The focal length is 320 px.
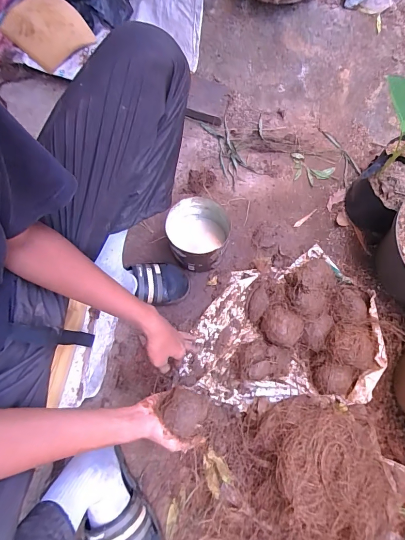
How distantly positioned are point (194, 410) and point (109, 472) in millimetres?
241

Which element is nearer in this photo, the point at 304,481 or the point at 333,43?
the point at 304,481

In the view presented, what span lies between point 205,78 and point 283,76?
0.256 m

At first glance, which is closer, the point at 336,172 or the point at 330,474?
the point at 330,474

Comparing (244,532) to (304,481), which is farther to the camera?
(244,532)

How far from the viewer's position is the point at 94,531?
668 millimetres

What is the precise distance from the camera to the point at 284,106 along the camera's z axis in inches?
39.16

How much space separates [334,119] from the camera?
0.980m

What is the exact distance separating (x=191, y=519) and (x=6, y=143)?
2.389 feet

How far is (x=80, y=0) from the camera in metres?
1.034

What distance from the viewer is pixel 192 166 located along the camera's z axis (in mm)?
964

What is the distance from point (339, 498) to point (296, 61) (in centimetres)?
116.0

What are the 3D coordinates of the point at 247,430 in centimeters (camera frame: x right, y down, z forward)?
(10.6, 34.8, 73.3)

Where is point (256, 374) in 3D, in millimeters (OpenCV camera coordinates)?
(128, 232, 741)

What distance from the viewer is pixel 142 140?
48.3cm

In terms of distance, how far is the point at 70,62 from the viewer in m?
0.987

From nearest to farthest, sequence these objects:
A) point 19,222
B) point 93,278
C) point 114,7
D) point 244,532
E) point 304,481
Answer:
point 19,222 < point 93,278 < point 304,481 < point 244,532 < point 114,7

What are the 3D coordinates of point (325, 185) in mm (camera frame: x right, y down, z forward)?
(385, -262, 940)

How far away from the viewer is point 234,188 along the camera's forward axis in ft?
3.096

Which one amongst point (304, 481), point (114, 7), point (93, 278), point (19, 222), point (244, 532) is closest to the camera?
point (19, 222)

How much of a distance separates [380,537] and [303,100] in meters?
1.155

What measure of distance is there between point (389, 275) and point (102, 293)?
0.745 meters

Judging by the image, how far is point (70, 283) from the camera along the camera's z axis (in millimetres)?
506
